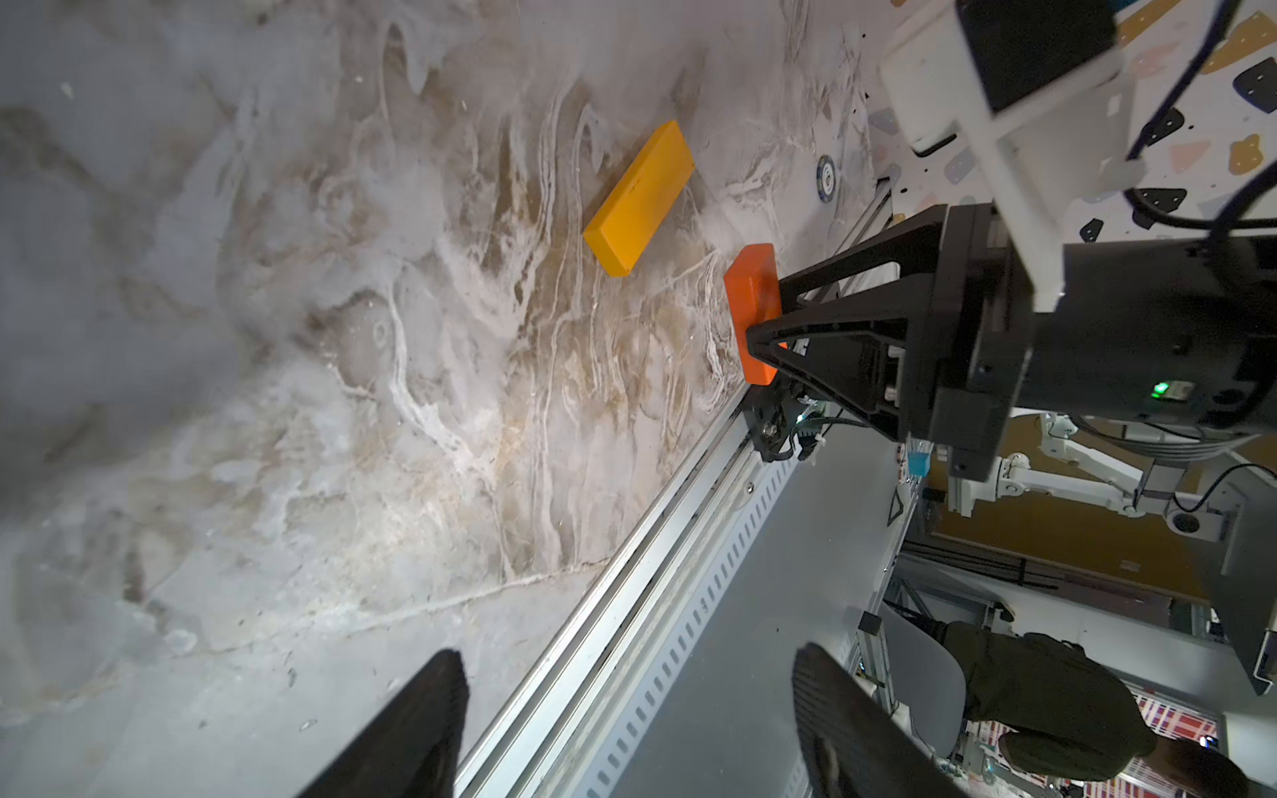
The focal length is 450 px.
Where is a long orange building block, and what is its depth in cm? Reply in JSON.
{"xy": [751, 280], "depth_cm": 20.7}
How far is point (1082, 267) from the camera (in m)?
0.152
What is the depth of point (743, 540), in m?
0.398
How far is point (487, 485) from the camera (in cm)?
21.6
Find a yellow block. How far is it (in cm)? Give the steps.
Position in the image: (622, 225)
Opposite edges: (619, 181), (665, 214)
Span in the image = √((665 - 619)² + (214 - 181)²) = 57 px
Physical span ≈ 3.3 cm
Distance from the camera = focal length · physical span / span in the image = 450 · 3.3 / 57 = 26.1 cm
